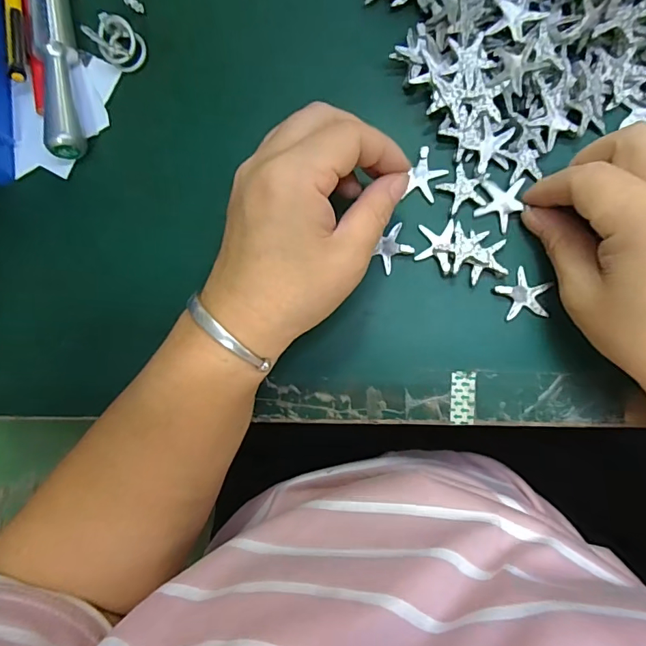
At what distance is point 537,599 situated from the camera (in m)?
0.187

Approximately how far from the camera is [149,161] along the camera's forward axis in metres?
0.280

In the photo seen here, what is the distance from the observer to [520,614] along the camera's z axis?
0.182m

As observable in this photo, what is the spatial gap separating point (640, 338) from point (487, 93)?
0.475 feet

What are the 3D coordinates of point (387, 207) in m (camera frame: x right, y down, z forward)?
(0.031, -0.054, 0.220)

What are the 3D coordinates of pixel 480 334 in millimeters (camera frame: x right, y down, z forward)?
(86, 6, 251)

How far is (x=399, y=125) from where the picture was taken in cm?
26.6

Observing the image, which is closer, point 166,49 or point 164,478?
point 164,478

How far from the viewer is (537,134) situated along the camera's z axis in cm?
25.0

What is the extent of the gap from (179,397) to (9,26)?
245 millimetres

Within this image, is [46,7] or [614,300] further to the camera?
[46,7]

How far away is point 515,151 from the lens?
0.252 m

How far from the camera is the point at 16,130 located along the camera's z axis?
11.17 inches

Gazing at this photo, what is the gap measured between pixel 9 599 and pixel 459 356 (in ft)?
0.791

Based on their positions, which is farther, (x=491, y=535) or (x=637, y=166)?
(x=491, y=535)

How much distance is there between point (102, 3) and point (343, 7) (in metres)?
0.143

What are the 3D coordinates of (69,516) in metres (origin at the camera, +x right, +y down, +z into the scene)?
(-0.121, 0.093, 0.217)

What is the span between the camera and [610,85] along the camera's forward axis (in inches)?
9.82

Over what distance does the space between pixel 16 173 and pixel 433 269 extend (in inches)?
10.20

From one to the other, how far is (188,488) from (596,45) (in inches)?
12.23

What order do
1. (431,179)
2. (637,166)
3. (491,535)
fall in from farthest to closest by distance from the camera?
(431,179) > (491,535) > (637,166)

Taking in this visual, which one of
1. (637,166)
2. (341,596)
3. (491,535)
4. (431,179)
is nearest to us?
(341,596)

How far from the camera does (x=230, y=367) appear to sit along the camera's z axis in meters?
0.206
